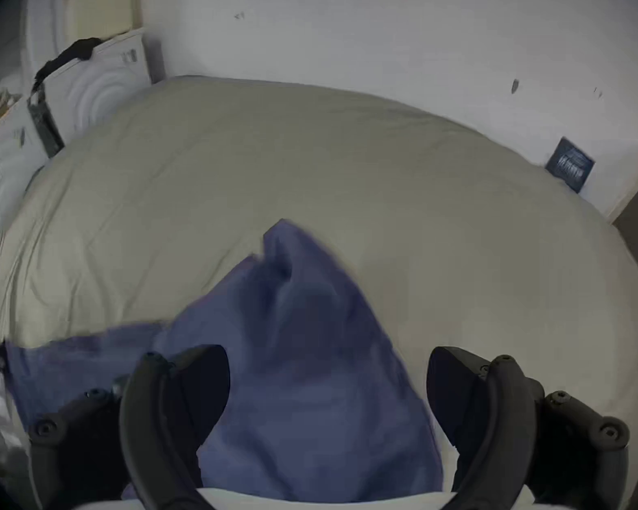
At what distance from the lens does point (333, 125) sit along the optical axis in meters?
0.394

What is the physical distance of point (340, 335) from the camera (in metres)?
0.174

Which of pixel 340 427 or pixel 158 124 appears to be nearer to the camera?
pixel 340 427

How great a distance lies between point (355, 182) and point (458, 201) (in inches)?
6.13

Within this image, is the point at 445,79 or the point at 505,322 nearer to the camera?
the point at 505,322

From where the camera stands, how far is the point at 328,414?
5.56 inches

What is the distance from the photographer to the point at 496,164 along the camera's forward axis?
14.74 inches

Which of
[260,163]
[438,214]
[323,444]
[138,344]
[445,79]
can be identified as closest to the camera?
[323,444]

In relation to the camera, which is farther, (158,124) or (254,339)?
(158,124)

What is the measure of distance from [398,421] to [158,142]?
1.830 feet

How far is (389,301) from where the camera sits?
8.02 inches

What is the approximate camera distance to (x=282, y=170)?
30.2cm

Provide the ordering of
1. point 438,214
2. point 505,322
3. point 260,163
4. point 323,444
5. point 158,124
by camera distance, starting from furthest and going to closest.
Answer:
point 158,124
point 260,163
point 438,214
point 505,322
point 323,444

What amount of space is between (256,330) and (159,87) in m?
1.045

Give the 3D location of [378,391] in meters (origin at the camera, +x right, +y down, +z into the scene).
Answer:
(0.043, 0.103, 0.151)

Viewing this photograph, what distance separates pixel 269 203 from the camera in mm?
265

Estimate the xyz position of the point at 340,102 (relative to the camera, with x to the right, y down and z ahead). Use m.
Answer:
(0.048, -0.370, 0.479)

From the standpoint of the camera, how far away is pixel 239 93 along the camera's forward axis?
0.509 meters

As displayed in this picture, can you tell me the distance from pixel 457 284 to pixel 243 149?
1.162ft

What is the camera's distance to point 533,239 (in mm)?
253

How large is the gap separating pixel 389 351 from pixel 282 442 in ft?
0.356

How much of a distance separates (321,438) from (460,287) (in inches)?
7.58

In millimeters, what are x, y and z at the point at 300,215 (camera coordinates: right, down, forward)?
(-20, -44, 256)
